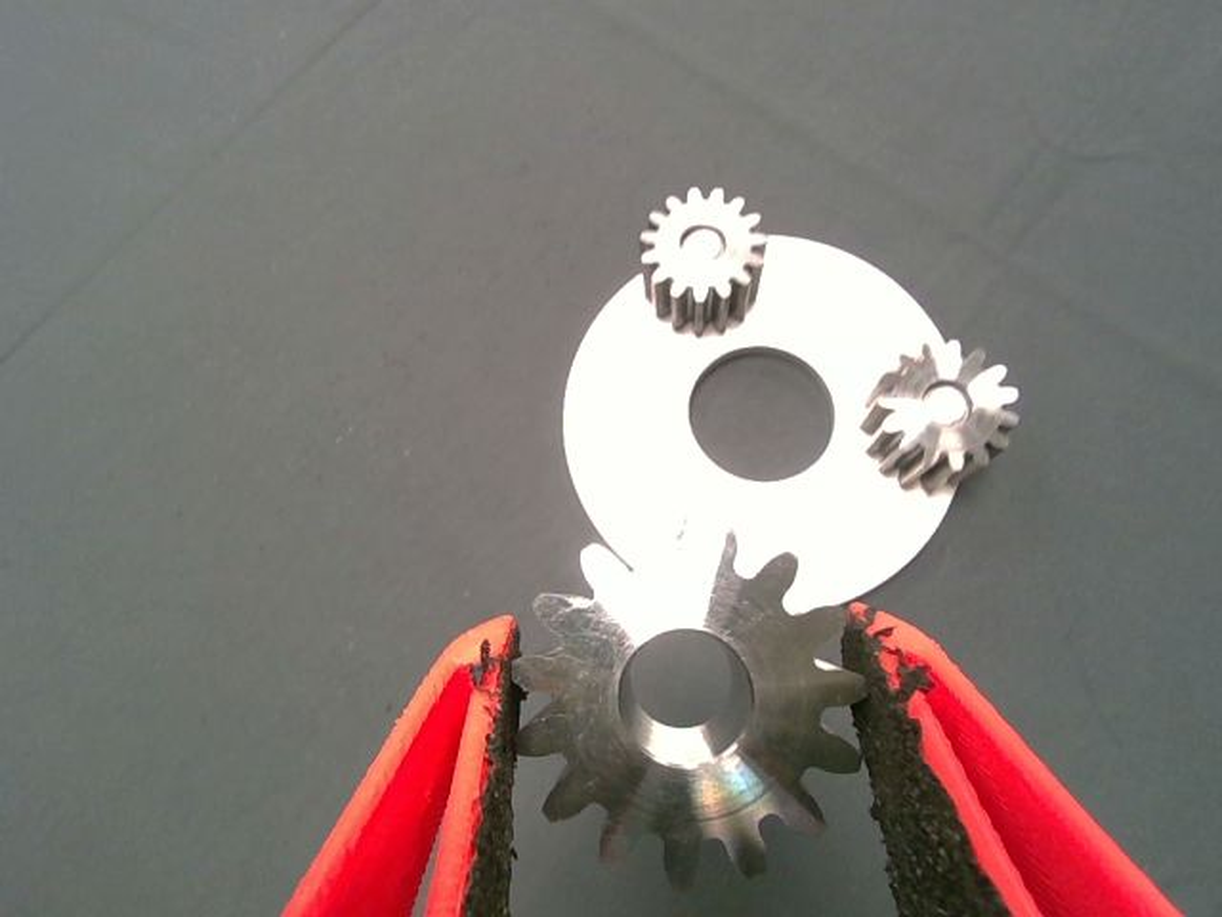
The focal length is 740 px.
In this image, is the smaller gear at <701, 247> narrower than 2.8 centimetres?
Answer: no
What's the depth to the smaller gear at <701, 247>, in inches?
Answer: 9.8 inches
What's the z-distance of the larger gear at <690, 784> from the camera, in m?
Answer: 0.082 metres
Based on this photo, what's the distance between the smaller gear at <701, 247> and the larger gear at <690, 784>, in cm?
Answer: 19.9 centimetres
